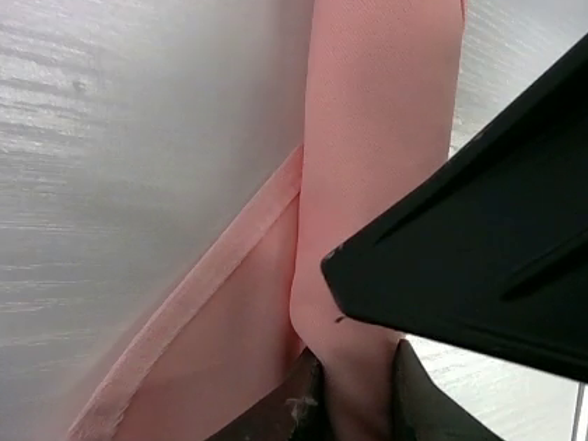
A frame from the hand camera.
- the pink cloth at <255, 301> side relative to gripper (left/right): Left.
